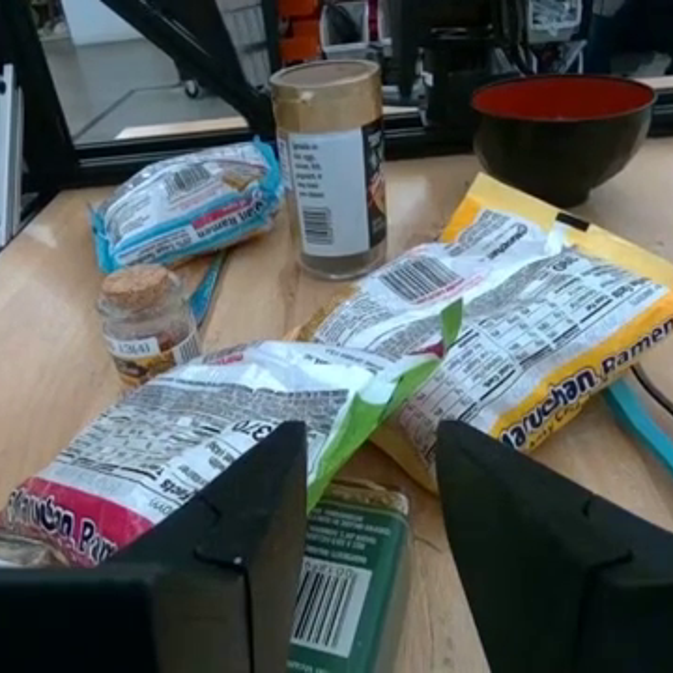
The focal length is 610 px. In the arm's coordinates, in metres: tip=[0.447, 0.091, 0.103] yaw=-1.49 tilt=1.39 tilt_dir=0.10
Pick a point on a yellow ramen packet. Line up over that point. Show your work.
Yellow ramen packet: pixel (576, 300)
Where the gripper would land: (392, 638)
Error right in the image: about 0.085 m
Error up in the image: about 0.121 m
Image right, in the arm's axes = (cos(yaw), sin(yaw)) = (cos(-1.49), sin(-1.49)) = (0.081, -0.997)
Image up, in the arm's axes = (-sin(yaw), cos(yaw)) = (0.997, 0.081)
Move = error right * image right + error up * image up = 0.085 * (0.081, -0.997) + 0.121 * (0.997, 0.081) = (0.128, -0.075) m
Target = tip + move = (0.447, 0.091) + (0.128, -0.075) = (0.575, 0.016) m
Distance to move = sqrt(0.128^2 + (-0.075)^2) = 0.148 m
Lined up already (within 0.02 m)? 0.148 >= 0.02, so no
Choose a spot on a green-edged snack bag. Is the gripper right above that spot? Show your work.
Green-edged snack bag: pixel (165, 440)
Where the gripper would land: (392, 638)
Error right in the image: about -0.057 m
Error up in the image: about 0.048 m
Image right, in the arm's axes = (cos(yaw), sin(yaw)) = (cos(-1.49), sin(-1.49)) = (0.081, -0.997)
Image up, in the arm's axes = (-sin(yaw), cos(yaw)) = (0.997, 0.081)
Move = error right * image right + error up * image up = -0.057 * (0.081, -0.997) + 0.048 * (0.997, 0.081) = (0.043, 0.061) m
Target = tip + move = (0.447, 0.091) + (0.043, 0.061) = (0.490, 0.152) m
Distance to move = sqrt(0.043^2 + 0.061^2) = 0.075 m
Lined up (within 0.02 m)? 0.075 >= 0.02, so no
